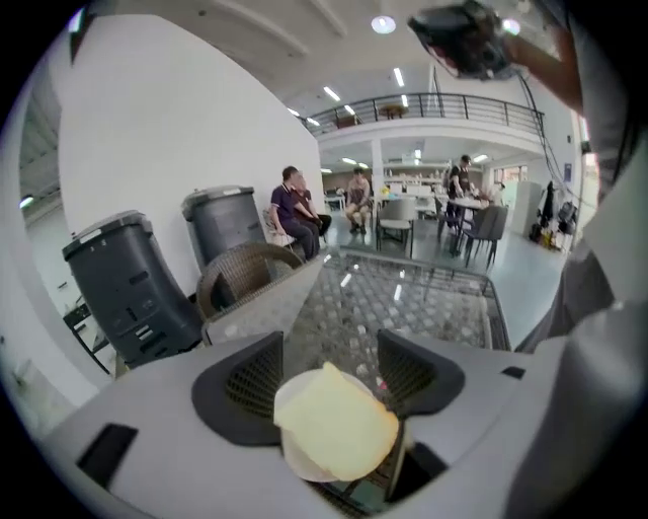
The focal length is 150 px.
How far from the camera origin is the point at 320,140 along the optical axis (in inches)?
169.79

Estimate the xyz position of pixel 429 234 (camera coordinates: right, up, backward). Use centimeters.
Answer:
(228.5, 56.1, -298.5)

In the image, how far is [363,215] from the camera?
132.30 inches

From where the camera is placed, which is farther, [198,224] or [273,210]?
[273,210]

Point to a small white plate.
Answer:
[303,470]

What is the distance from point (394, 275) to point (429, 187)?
186.89 inches

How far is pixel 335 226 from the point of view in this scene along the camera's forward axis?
4.17m

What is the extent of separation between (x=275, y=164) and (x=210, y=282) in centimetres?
219.0

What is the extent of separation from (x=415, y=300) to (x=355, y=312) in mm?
173

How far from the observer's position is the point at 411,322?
1.064 ft

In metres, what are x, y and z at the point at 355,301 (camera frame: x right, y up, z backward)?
(0.083, -0.115, -0.413)

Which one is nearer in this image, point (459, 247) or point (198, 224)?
point (198, 224)

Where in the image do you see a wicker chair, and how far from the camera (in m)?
[243, 273], 0.836 m

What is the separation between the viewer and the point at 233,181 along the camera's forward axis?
1.62 metres

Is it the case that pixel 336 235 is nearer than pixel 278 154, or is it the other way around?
pixel 278 154

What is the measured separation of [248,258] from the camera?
849 millimetres

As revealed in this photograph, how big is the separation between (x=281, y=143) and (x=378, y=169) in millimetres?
3055

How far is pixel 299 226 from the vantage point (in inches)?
76.33

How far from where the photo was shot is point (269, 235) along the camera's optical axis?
227.7 centimetres
